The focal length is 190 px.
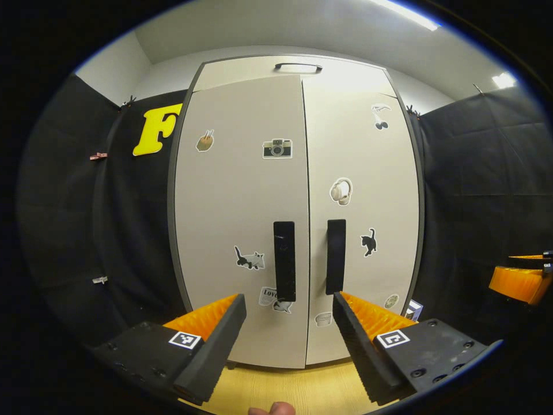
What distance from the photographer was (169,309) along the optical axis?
2.270 feet

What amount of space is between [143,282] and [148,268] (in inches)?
4.03

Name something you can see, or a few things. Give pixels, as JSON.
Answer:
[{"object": "small white box", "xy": [411, 309]}, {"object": "pale shoe cabinet", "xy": [242, 190]}]

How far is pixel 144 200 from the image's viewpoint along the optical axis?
698 mm

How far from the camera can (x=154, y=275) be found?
0.692 meters

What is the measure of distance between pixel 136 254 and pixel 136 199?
0.976ft

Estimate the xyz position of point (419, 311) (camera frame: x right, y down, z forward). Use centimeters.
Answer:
(43.6, 36.8, 35.0)

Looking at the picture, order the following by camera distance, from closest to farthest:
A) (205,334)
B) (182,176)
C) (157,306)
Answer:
(205,334)
(182,176)
(157,306)

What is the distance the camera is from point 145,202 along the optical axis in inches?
27.53

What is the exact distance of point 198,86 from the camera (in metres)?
0.324

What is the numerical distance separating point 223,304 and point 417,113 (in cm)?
134.4

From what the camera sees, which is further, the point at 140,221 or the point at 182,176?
the point at 140,221

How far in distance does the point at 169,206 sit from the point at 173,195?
0.085 feet

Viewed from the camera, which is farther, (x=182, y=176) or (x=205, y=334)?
(x=182, y=176)

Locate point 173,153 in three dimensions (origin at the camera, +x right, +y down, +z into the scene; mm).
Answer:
(-207, -121, 311)

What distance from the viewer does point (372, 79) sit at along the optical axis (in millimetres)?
297

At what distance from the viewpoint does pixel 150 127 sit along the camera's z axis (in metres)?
0.696

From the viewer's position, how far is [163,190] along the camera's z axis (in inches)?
28.19
